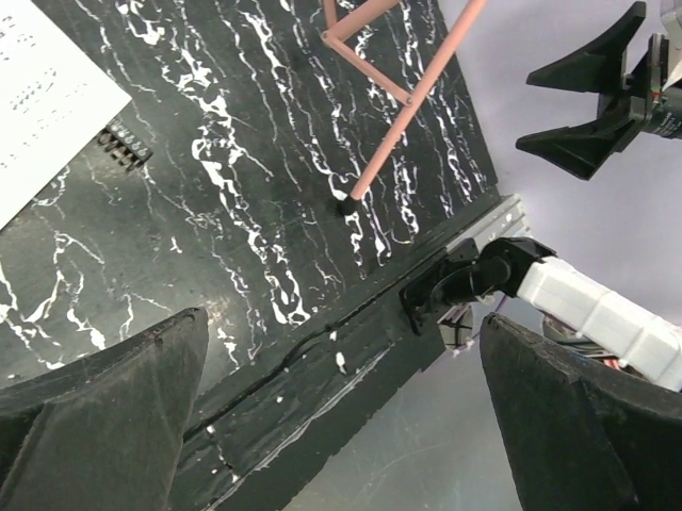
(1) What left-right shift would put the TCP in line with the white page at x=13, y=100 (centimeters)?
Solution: Roughly 23.2 centimeters left.
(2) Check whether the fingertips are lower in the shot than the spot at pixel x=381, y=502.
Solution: No.
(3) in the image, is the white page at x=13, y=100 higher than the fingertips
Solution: Yes.
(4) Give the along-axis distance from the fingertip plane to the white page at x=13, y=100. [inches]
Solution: Something like 8.2 inches.
